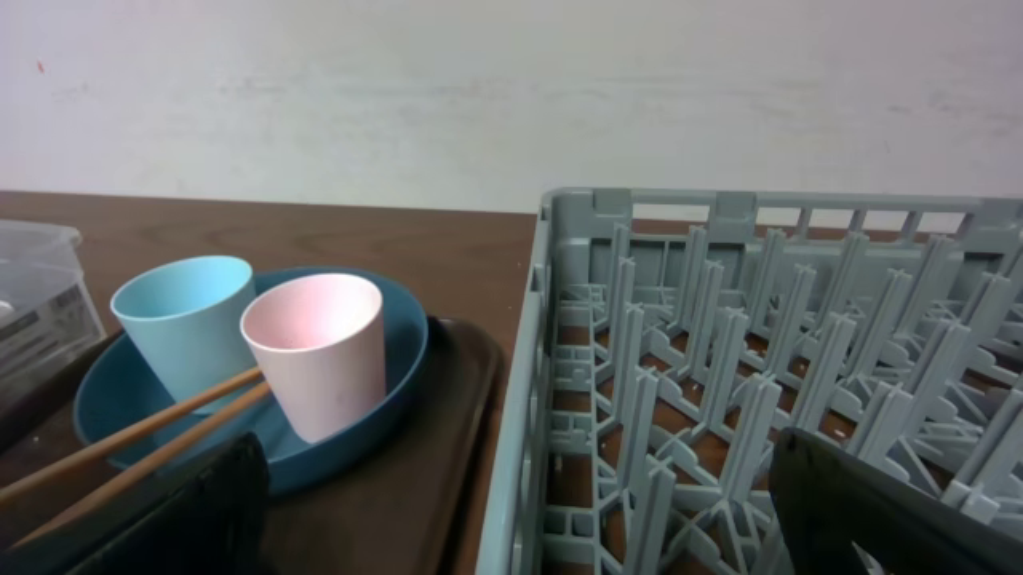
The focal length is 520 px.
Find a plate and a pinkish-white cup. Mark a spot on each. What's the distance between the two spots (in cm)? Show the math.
Plate: at (122, 393), depth ≈ 30.9 cm
Pinkish-white cup: at (314, 320), depth ≈ 31.2 cm
Gap across the image ≈ 12.3 cm
Depth gap = 31.2 − 30.9 = 0.3 cm
Straight-line distance = √(gap across the image² + depth gap²) = √(12.3² + 0.3²) = 12.3 cm
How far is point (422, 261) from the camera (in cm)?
51.4
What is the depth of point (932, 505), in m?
0.066
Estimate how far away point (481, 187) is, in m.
0.596
